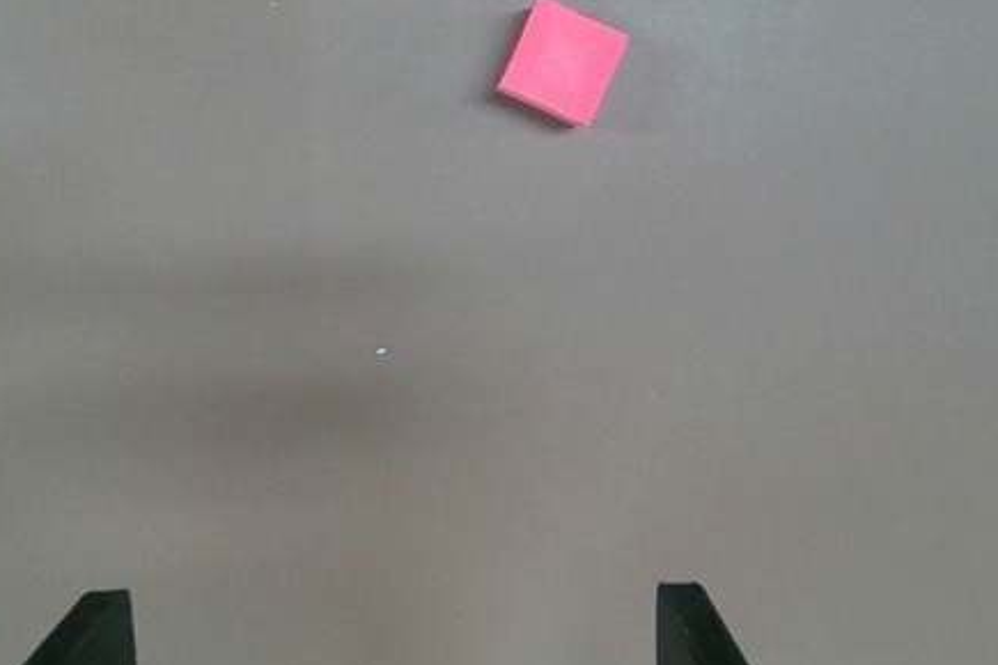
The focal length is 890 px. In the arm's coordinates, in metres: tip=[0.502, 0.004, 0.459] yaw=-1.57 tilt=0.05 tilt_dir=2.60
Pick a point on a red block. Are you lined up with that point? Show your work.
Red block: at (565, 58)
Spot straight below the gripper: (449, 261)
Error right in the picture ≈ 0.074 m
Error up in the picture ≈ 0.133 m
Picture right, in the arm's axes = (cos(yaw), sin(yaw)) = (cos(-1.57), sin(-1.57)) = (0.001, -1.000)
Picture up, in the arm's axes = (-sin(yaw), cos(yaw)) = (1.000, 0.001)
Move = error right × picture right + error up × picture up = 0.074 × (0.001, -1.000) + 0.133 × (1.000, 0.001) = (0.133, -0.074) m
Target = tip + move = (0.502, 0.004) + (0.133, -0.074) = (0.635, -0.070) m
Distance to move = √(0.133² + (-0.074)²) = 0.152 m
Lined up (within 0.02 m)? 0.152 ≥ 0.02, so no
